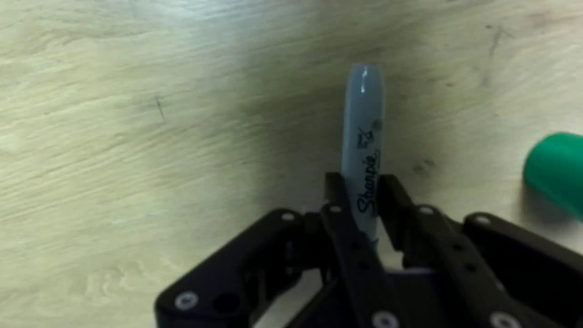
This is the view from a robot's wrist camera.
Is the gap between the camera and pixel column 23, row 151 smaller than 19in? Answer in JSON. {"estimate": true}
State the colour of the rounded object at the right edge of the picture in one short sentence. The rounded object at the right edge is green.
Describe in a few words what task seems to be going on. Gripping a Sharpie marker
depth from camera for the spot at column 560, row 170
Answer in inches. Answer in JSON. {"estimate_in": 9.8}
Determine the distance from pixel column 143, row 291 to pixel column 446, row 97. Answer in inches. Answer in JSON. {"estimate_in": 11.1}
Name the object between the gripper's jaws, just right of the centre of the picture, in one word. Marker
What's the distance between the spot at column 560, row 170 and pixel column 343, row 67? Answer in inches. Answer in JSON. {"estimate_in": 7.1}
